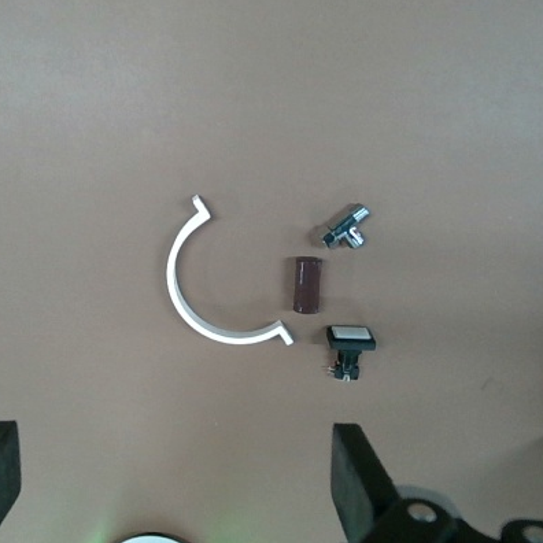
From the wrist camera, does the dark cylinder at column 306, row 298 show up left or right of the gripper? right
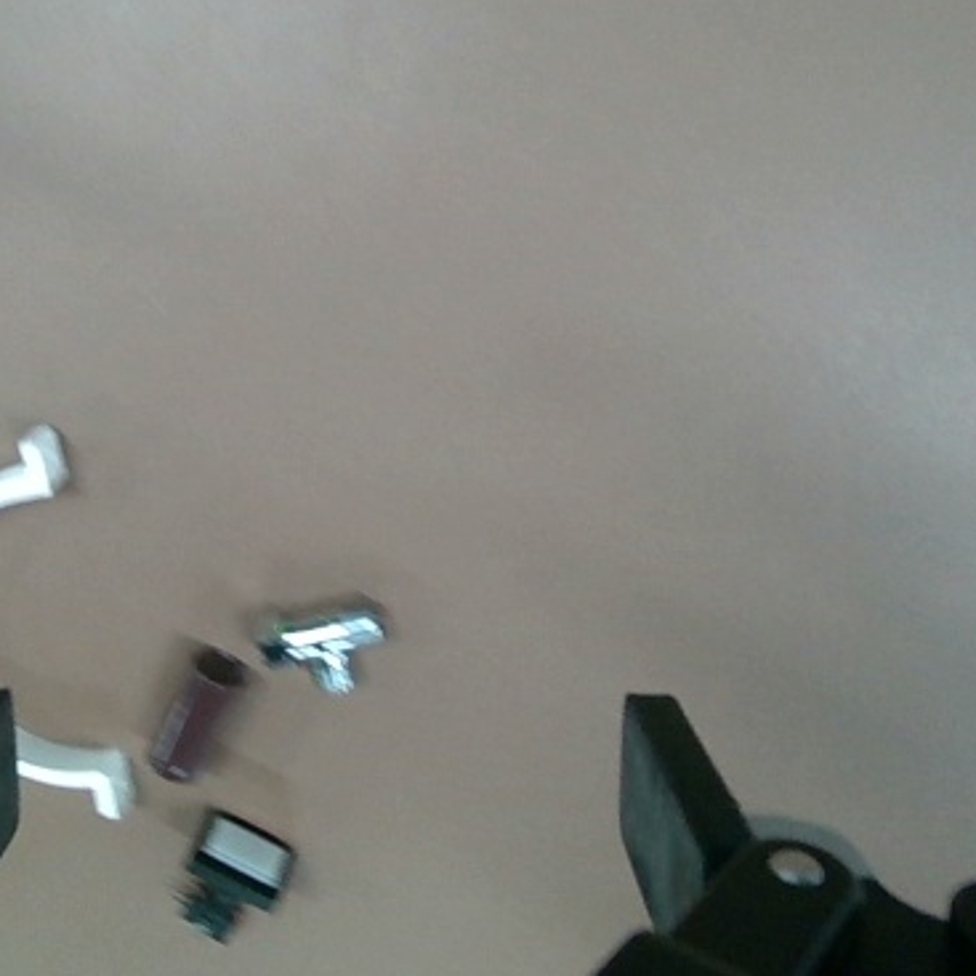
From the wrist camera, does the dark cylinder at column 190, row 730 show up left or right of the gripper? left
